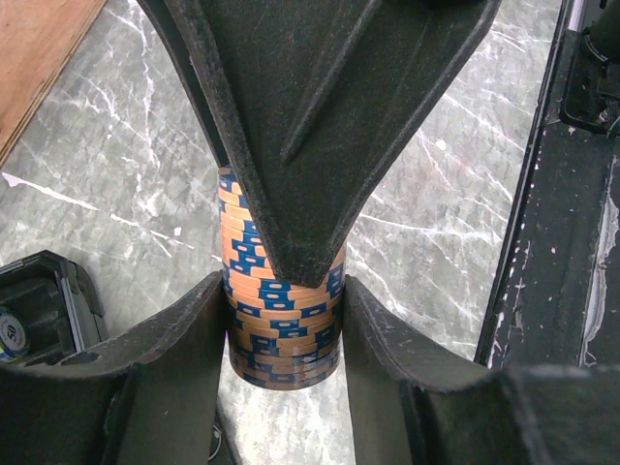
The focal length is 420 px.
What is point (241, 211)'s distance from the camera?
0.112 metres

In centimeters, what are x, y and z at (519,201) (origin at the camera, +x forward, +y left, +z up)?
(35.9, -18.0, 2.6)

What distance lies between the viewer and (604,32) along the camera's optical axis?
38.7 centimetres

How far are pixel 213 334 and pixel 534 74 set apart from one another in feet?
1.396

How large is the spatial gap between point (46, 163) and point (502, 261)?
406mm

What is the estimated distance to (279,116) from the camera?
0.090 metres

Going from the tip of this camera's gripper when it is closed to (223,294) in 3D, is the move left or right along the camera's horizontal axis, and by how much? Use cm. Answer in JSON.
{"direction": "left", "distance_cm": 1.9}

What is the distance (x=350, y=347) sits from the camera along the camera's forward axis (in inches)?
4.80

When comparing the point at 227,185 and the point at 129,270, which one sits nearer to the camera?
the point at 227,185

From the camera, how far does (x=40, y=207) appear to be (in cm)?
35.8

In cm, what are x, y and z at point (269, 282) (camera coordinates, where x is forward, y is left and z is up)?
(11.7, 1.1, -1.4)

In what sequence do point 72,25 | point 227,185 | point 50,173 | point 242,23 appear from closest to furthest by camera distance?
point 242,23, point 227,185, point 50,173, point 72,25

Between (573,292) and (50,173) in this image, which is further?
(50,173)

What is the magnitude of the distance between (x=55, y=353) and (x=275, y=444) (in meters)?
0.166

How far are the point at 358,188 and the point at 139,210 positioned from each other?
0.982 feet

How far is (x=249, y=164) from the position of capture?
0.092 meters

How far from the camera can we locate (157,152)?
378mm

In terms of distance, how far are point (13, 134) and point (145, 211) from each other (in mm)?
154

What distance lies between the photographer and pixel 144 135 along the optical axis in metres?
0.386

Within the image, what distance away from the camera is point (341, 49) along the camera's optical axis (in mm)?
85

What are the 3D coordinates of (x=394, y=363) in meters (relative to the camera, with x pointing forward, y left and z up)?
(0.074, -0.015, -0.023)

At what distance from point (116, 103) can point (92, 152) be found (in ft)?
0.188

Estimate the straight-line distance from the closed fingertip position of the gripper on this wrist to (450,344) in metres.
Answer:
0.212

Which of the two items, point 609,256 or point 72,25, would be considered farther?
point 72,25

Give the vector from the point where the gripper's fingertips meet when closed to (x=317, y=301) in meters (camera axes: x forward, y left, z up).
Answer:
(-0.027, -0.010, -0.002)

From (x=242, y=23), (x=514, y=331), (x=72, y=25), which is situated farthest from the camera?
(x=72, y=25)

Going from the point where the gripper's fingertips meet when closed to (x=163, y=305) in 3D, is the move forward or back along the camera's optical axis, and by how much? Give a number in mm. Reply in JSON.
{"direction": "forward", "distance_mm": 177}
